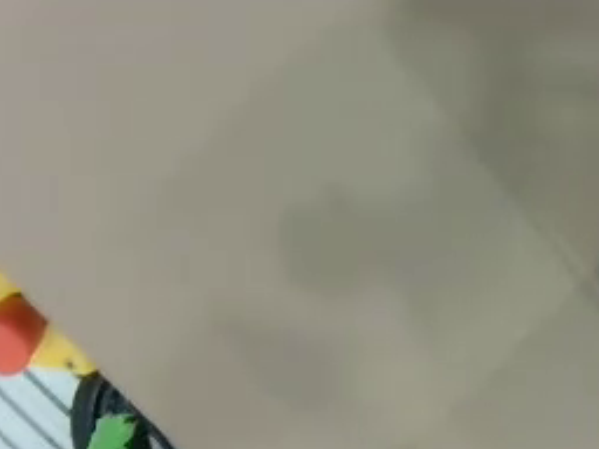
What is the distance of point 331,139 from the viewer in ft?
1.169

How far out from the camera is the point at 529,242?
364mm

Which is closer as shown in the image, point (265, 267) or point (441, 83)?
point (441, 83)

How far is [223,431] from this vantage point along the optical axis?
41.3cm

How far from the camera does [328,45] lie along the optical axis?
1.123 feet

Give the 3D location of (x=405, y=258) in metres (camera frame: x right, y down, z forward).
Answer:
(0.047, 0.015, 0.373)

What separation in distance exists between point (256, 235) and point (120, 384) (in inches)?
4.22

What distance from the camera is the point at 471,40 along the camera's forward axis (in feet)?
1.103

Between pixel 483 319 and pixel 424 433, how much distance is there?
0.068 metres

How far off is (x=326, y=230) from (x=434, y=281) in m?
0.054

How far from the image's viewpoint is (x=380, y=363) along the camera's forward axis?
39.2 cm

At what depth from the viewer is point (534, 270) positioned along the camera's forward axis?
14.52 inches

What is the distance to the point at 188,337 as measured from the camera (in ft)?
1.299

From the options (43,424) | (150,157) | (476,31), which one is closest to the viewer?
(476,31)

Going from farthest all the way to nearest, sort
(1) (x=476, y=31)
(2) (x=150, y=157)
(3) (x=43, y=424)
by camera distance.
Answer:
1. (3) (x=43, y=424)
2. (2) (x=150, y=157)
3. (1) (x=476, y=31)

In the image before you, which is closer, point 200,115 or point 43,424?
point 200,115

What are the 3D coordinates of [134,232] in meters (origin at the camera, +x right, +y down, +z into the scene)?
(-0.075, 0.004, 0.380)

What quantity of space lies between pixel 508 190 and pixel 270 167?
0.104 m

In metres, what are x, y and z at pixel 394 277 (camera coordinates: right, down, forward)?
(0.042, 0.024, 0.376)

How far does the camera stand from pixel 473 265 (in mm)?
371

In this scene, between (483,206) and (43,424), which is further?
(43,424)

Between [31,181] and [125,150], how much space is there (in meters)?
0.049

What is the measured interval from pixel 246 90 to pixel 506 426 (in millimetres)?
204
